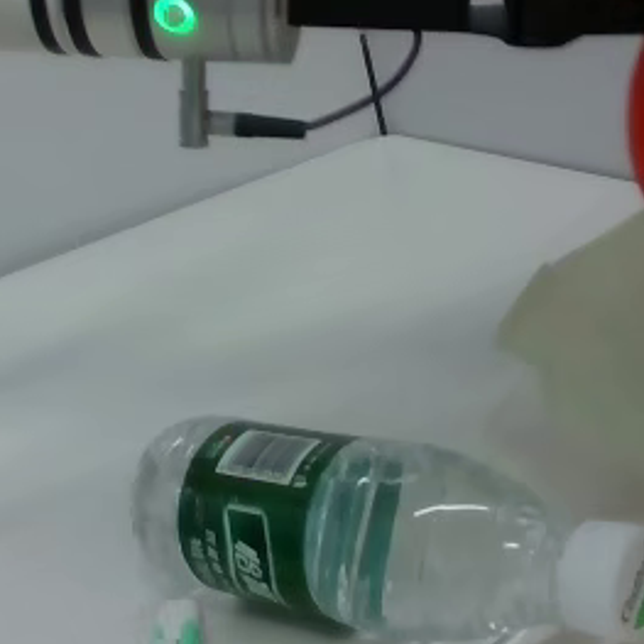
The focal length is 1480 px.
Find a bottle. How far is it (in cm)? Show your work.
Pixel: (405, 544)
Endpoints: (378, 634), (416, 444)
Apparent size = √((416 - 378)² + (634 - 444)²) = 194 px
Actual size ≈ 6.0 cm
Depth = focal length · actual size / apparent size = 1480 · 6.0 / 194 = 45.8 cm
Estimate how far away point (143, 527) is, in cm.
51.0
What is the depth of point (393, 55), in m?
1.01
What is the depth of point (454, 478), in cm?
45.3
